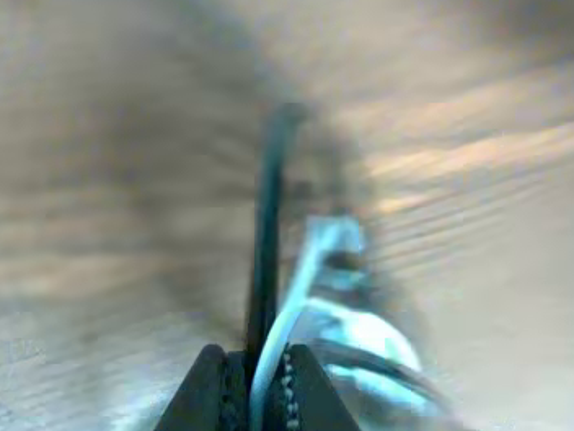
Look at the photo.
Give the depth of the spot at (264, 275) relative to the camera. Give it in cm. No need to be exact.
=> 22 cm
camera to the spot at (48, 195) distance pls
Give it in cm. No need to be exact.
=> 21 cm
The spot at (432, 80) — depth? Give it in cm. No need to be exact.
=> 26 cm
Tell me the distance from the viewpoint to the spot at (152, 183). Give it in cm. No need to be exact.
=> 22 cm
